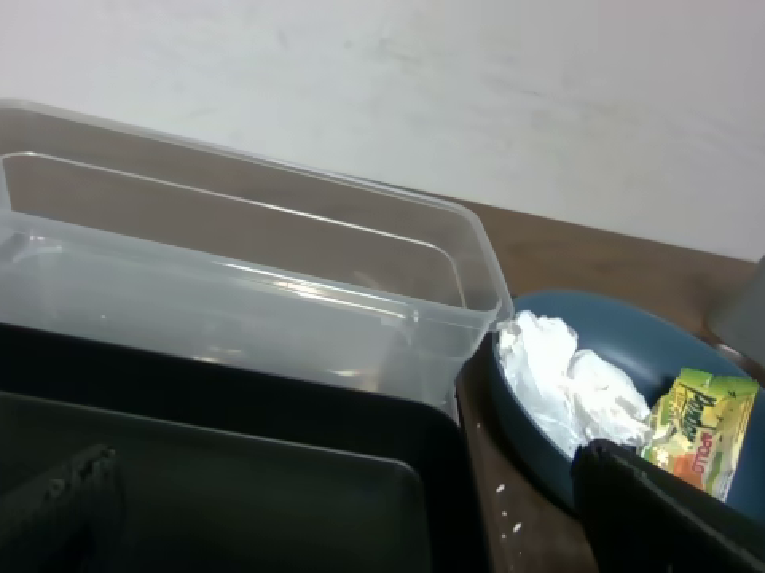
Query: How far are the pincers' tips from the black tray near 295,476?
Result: That's about 18.6cm.
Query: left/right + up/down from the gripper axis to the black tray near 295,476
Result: The gripper should go 2.6cm to the left and 13.4cm down.
